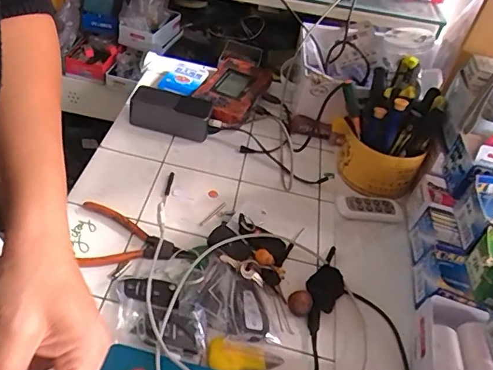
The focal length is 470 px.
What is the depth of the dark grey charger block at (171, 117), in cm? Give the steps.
Opposite edges: (129, 103), (207, 121)
Actual size: about 13.1 cm
Apparent size = sqrt((207 - 129)^2 + (121 - 103)^2) = 80 px
Depth = focal length * actual size / apparent size = 470 * 13.1 / 80 = 77.0 cm
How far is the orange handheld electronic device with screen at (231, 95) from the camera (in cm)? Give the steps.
Opposite edges: (252, 62), (211, 118)
Actual size: about 12.5 cm
Apparent size = sqrt((252 - 211)^2 + (118 - 62)^2) = 69 px
Depth = focal length * actual size / apparent size = 470 * 12.5 / 69 = 85.1 cm
